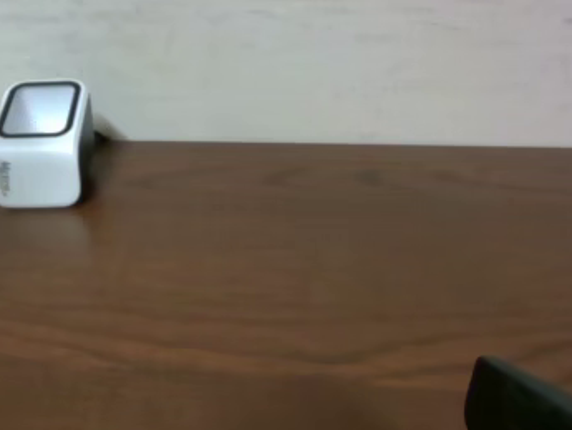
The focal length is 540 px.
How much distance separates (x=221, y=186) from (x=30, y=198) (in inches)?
7.06

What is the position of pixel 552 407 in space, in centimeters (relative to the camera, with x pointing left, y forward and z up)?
(-3.6, 8.2, -2.7)

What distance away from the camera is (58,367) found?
31.0 centimetres

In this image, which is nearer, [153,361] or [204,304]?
[153,361]

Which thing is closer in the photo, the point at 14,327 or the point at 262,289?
the point at 14,327

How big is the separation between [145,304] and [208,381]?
0.083 m

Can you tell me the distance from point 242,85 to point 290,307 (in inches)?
11.49

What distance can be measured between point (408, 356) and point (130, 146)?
38.5 centimetres

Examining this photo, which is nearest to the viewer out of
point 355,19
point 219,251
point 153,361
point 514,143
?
point 153,361

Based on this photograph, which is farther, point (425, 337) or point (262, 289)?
point (262, 289)

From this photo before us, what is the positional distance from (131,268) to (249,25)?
0.941 ft

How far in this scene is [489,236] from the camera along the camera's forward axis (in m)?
0.470

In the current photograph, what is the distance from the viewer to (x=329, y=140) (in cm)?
61.5

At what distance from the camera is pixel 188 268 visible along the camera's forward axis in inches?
16.01

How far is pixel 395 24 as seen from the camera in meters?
0.557

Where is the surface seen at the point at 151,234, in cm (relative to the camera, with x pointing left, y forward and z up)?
(11.3, 44.2, -1.7)

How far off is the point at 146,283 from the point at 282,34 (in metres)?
0.304

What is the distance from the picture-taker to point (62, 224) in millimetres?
446

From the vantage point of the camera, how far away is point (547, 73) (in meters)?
0.589

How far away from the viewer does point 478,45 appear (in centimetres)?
57.1

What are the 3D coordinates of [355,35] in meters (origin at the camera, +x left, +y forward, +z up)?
(-0.066, 0.560, 0.179)

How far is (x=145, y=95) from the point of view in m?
0.580

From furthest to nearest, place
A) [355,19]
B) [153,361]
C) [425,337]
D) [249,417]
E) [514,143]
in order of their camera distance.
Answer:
1. [514,143]
2. [355,19]
3. [425,337]
4. [153,361]
5. [249,417]
